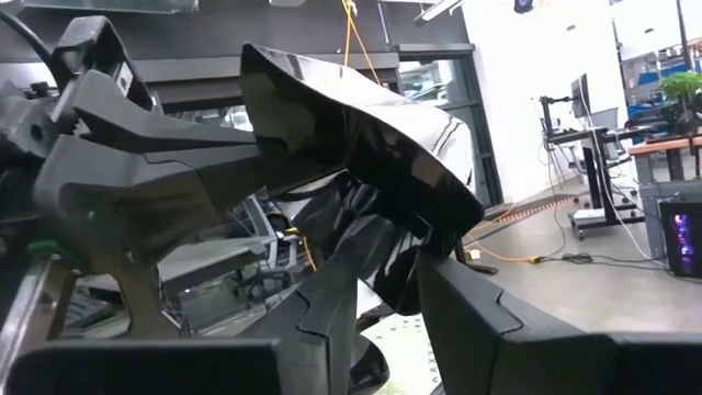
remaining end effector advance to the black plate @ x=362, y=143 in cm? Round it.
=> Roughly 2cm ahead of the tips.
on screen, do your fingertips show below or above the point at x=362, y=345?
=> In the photo, the fingertips are above the point at x=362, y=345.
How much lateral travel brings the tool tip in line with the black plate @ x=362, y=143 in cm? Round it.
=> My estimate is 1cm to the left.
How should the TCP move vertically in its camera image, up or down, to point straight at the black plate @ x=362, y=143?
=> Up from the camera's view.
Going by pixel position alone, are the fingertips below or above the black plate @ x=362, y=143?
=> The fingertips appear below the black plate @ x=362, y=143 in the photo.
